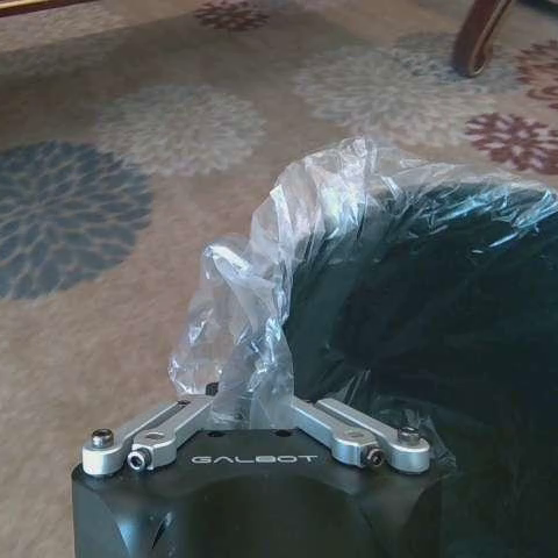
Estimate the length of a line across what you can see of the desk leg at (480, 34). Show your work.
Real size: about 7.5 cm
Edge pixels: (461, 26), (492, 40)
Apparent size = sqrt((492 - 461)^2 + (40 - 26)^2) = 34 px
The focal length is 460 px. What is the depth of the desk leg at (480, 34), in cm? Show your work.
Depth = focal length * real size / apparent size = 460 * 7.5 / 34 = 101.5 cm
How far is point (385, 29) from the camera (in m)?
1.24
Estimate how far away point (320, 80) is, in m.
1.04
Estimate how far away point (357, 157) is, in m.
0.21
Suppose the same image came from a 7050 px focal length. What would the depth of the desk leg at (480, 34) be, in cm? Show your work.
Depth = focal length * real size / apparent size = 7050 * 7.5 / 34 = 1555.1 cm
